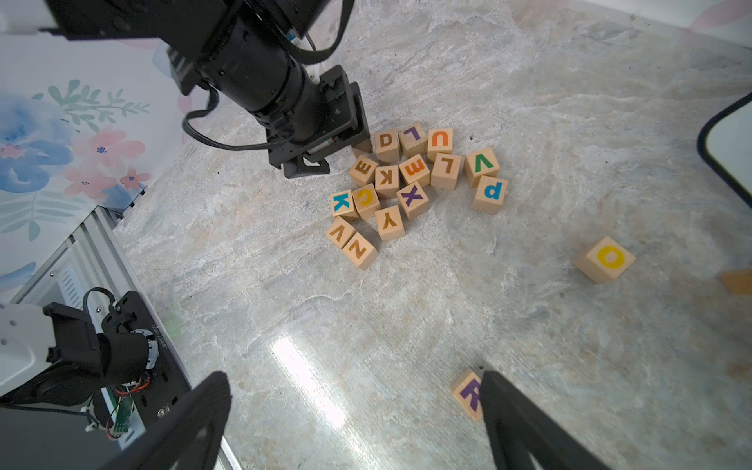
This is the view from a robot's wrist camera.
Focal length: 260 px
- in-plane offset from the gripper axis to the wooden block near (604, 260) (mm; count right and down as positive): [234, 45]
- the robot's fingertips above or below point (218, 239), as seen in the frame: below
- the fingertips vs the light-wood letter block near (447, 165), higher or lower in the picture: lower
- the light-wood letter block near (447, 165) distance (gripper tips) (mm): 280
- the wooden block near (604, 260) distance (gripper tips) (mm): 284
